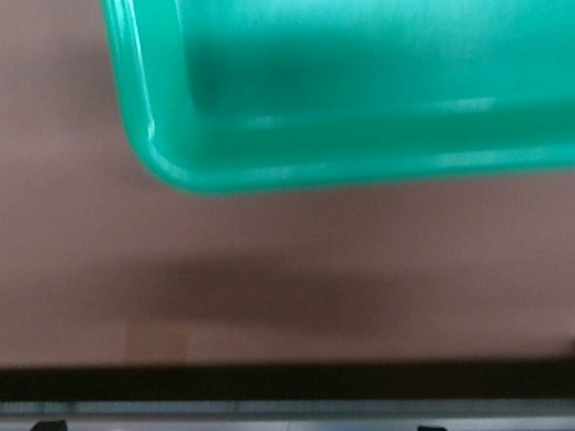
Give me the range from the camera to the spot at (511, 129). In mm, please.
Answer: 215
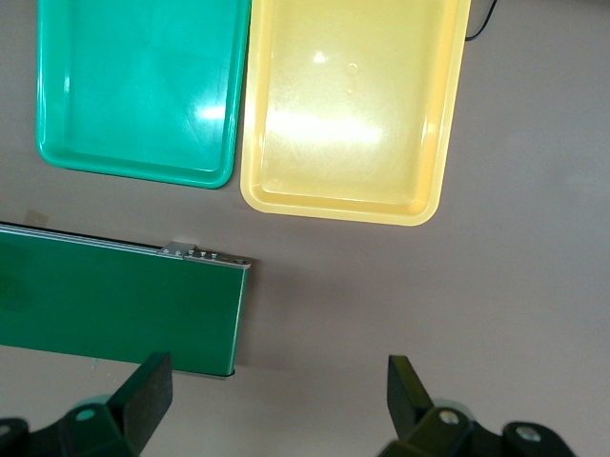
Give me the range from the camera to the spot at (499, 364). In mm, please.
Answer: 564
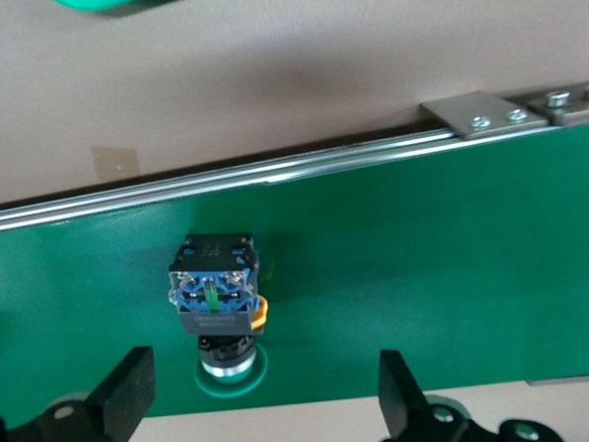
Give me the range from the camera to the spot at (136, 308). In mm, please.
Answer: 208
